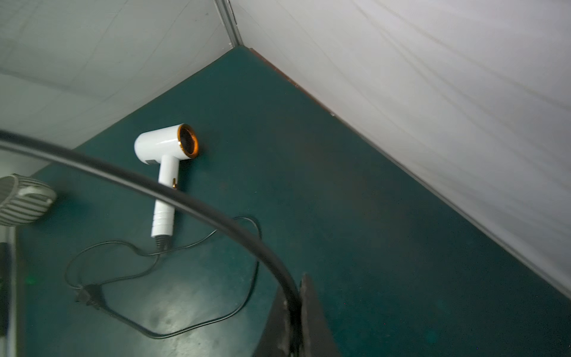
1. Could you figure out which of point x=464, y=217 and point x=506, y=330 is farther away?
point x=464, y=217
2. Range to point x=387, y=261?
about 13.5 inches
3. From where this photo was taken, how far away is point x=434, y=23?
about 9.9 inches
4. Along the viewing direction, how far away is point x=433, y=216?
about 14.6 inches
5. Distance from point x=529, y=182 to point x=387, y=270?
about 8.7 inches
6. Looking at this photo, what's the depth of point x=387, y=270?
about 13.3 inches
